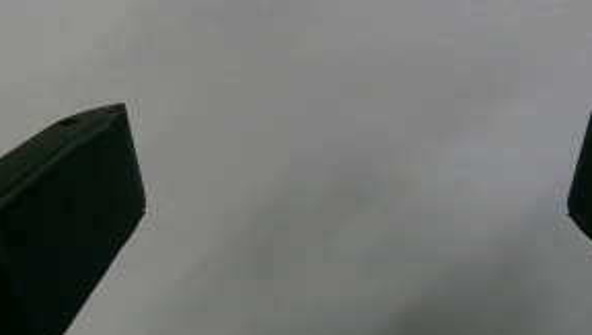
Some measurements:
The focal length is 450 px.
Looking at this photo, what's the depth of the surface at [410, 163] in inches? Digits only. 6.1
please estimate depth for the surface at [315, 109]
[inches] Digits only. 6.4
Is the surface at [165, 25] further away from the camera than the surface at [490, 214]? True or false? true
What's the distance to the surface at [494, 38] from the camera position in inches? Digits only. 6.0
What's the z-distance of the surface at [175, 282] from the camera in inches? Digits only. 6.6
